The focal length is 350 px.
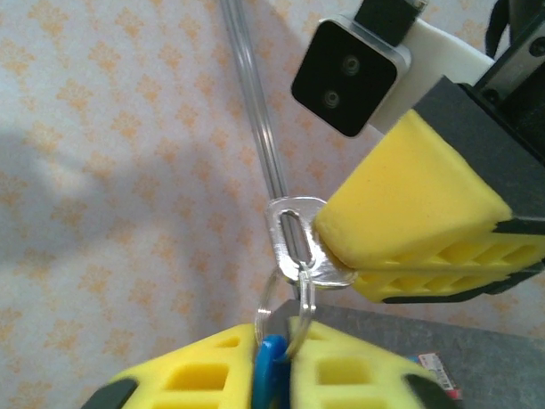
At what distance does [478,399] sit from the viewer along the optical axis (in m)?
0.52

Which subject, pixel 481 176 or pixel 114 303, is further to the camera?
pixel 114 303

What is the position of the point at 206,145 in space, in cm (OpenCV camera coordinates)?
(-15.0, -13.2, 79.1)

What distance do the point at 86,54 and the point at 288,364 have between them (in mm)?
687

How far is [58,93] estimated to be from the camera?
568 millimetres

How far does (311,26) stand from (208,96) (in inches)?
10.69

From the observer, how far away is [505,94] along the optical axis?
11.8cm

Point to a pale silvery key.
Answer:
(298, 243)

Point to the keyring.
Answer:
(267, 299)

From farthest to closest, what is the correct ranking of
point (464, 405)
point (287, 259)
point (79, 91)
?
point (79, 91) > point (464, 405) > point (287, 259)

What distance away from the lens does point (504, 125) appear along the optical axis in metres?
0.11

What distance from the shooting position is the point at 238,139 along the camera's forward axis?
0.86 meters

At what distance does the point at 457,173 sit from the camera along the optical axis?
77 mm

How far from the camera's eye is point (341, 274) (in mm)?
81

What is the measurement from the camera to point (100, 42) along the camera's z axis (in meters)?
0.62

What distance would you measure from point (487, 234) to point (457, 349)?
0.67 metres

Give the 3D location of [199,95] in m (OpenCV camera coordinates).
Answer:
(-0.162, -0.242, 0.780)

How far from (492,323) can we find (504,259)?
2.476 feet

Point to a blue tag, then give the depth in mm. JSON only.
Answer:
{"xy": [269, 362], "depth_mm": 69}

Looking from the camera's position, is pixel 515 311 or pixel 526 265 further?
pixel 515 311
